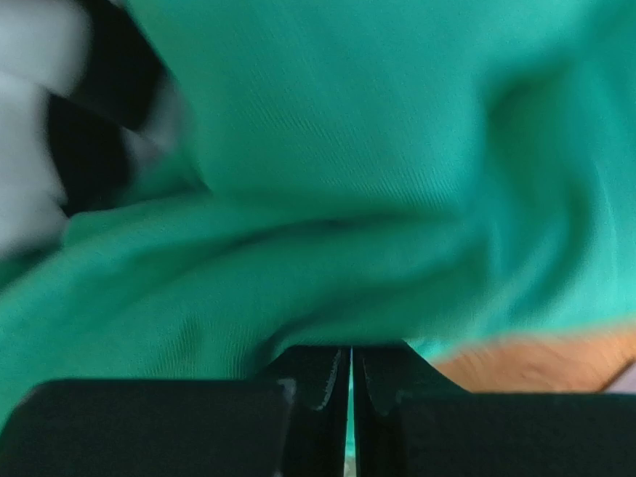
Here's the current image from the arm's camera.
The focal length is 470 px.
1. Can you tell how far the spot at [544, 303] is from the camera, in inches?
3.9 in from the camera.
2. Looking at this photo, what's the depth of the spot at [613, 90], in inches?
Around 3.9 in.
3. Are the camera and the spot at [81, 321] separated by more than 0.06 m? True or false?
true
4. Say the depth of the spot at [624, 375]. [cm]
Depth: 57.5 cm.
